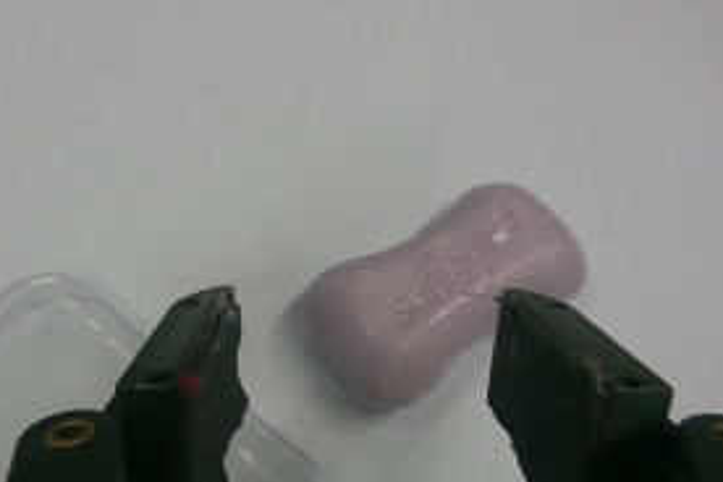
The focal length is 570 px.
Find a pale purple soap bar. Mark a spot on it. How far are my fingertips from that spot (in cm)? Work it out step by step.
Where the fingertips would meet: at (366, 347), depth ≈ 11.2 cm
Pale purple soap bar: at (444, 289), depth ≈ 17.0 cm
Forward = object depth − fingertip depth = 17.0 − 11.2 = 5.8 cm
Right of the fingertips ≈ 2.9 cm
Down from the fingertips ≈ -1.4 cm
Straight-line distance = √(forward² + right² + down²) = √(5.8² + 2.9² + (-1.4)²) = 6.6 cm
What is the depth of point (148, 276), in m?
0.20
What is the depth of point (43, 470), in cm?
6.4
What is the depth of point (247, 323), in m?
0.20
